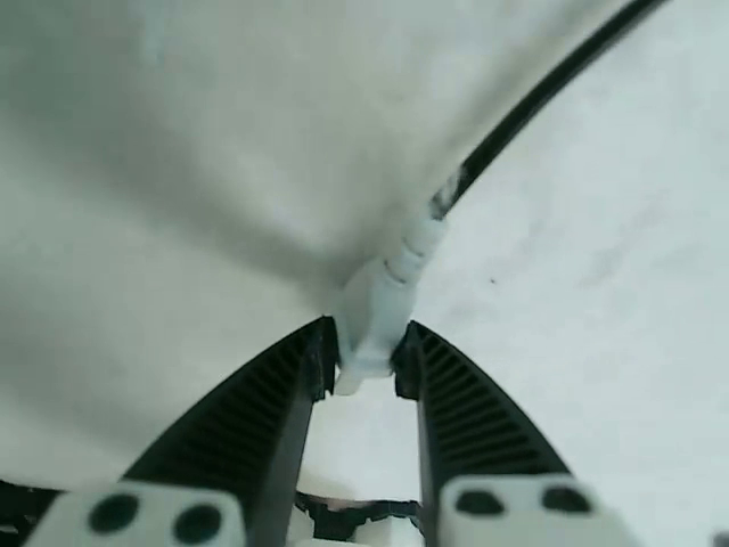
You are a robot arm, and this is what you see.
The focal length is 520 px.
depth of the plug located at (374, 305) (metres): 0.120
depth of the spot at pixel (406, 438) (metres): 0.187
depth of the spot at pixel (150, 74) (metres): 0.095
depth of the spot at pixel (316, 215) (metres): 0.116
depth of the spot at pixel (146, 474) (metres): 0.083
depth of the spot at pixel (489, 24) (metres): 0.084
farther target (the spot at pixel (81, 70), the spot at pixel (212, 529)): spot at pixel (81, 70)
